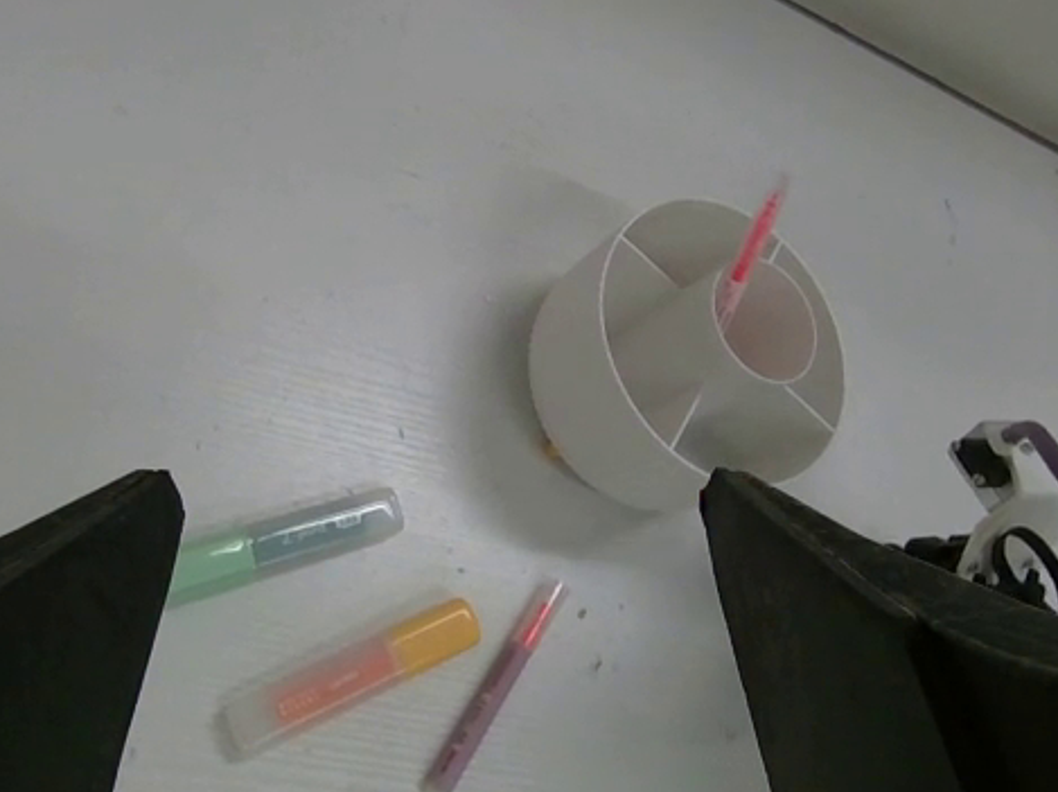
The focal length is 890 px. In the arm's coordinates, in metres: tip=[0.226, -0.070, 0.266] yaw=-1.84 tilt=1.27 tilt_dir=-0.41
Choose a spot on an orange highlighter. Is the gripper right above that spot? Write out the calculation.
Orange highlighter: pixel (301, 696)
Spot straight below the gripper: (212, 623)
Gap right in the image: about 0.037 m
Gap up in the image: about -0.029 m
Image right, in the arm's axes = (cos(yaw), sin(yaw)) = (cos(-1.84), sin(-1.84)) = (-0.266, -0.964)
Image up, in the arm's axes = (-sin(yaw), cos(yaw)) = (0.964, -0.266)
Move = gap right * image right + gap up * image up = 0.037 * (-0.266, -0.964) + (-0.029) * (0.964, -0.266) = (-0.038, -0.028) m
Target = tip + move = (0.226, -0.070) + (-0.038, -0.028) = (0.188, -0.098) m
Length of the move = sqrt((-0.038)^2 + (-0.028)^2) = 0.047 m
Lined up (within 0.02 m)? 0.047 >= 0.02, so no
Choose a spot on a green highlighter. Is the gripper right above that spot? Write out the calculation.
Green highlighter: pixel (226, 558)
Spot straight below the gripper: (212, 623)
Gap right in the image: about 0.001 m
Gap up in the image: about 0.025 m
Image right, in the arm's axes = (cos(yaw), sin(yaw)) = (cos(-1.84), sin(-1.84)) = (-0.266, -0.964)
Image up, in the arm's axes = (-sin(yaw), cos(yaw)) = (0.964, -0.266)
Move = gap right * image right + gap up * image up = 0.001 * (-0.266, -0.964) + 0.025 * (0.964, -0.266) = (0.024, -0.008) m
Target = tip + move = (0.226, -0.070) + (0.024, -0.008) = (0.250, -0.078) m
Length of the move = sqrt(0.024^2 + (-0.008)^2) = 0.025 m
Lined up (within 0.02 m)? 0.025 >= 0.02, so no
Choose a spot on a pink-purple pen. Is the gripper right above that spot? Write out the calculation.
Pink-purple pen: pixel (452, 761)
Spot straight below the gripper: (212, 623)
Gap right in the image: about 0.109 m
Gap up in the image: about -0.058 m
Image right, in the arm's axes = (cos(yaw), sin(yaw)) = (cos(-1.84), sin(-1.84)) = (-0.266, -0.964)
Image up, in the arm's axes = (-sin(yaw), cos(yaw)) = (0.964, -0.266)
Move = gap right * image right + gap up * image up = 0.109 * (-0.266, -0.964) + (-0.058) * (0.964, -0.266) = (-0.085, -0.090) m
Target = tip + move = (0.226, -0.070) + (-0.085, -0.090) = (0.141, -0.160) m
Length of the move = sqrt((-0.085)^2 + (-0.090)^2) = 0.124 m
Lined up (within 0.02 m)? 0.124 >= 0.02, so no
